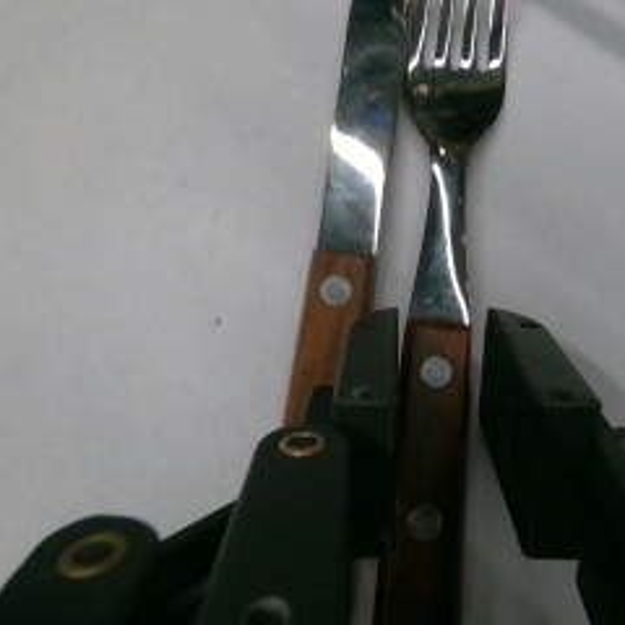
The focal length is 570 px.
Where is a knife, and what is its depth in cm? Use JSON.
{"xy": [337, 300], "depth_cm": 11.2}
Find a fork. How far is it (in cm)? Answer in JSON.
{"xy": [457, 79], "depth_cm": 13.2}
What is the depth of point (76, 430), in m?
0.114
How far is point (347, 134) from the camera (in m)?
0.129
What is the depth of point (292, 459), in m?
0.064
